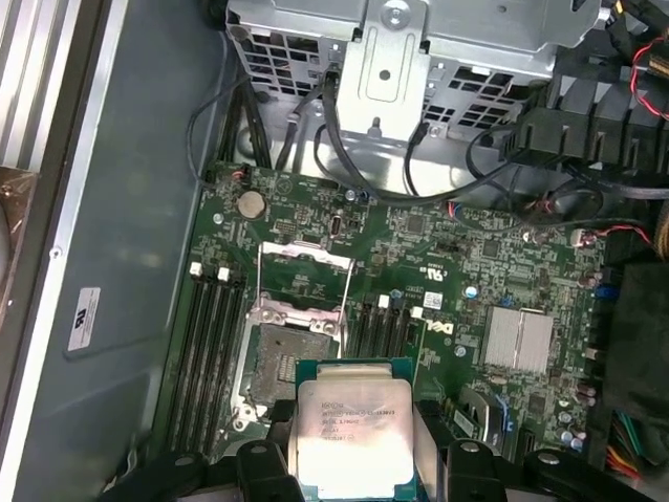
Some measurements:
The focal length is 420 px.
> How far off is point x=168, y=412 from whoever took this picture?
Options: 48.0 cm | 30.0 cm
30.0 cm
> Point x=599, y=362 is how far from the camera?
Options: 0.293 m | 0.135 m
0.293 m
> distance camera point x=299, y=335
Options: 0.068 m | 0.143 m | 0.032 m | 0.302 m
0.302 m
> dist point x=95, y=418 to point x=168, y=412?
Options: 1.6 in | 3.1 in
3.1 in
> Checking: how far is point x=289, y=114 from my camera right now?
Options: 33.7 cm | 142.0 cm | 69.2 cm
33.7 cm
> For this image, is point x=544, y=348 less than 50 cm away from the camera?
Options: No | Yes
Yes
